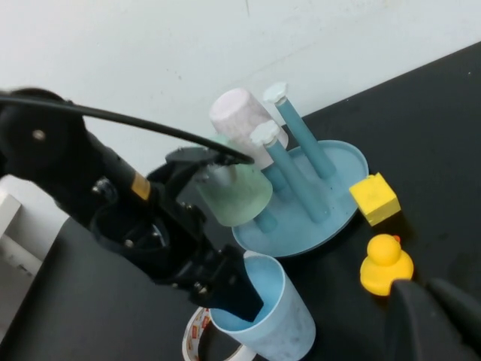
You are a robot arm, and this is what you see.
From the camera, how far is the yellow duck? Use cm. 35.5cm
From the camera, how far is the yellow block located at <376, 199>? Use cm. 39.9cm
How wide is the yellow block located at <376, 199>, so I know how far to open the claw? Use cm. 3.2cm
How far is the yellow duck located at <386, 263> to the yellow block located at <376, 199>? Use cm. 6.6cm
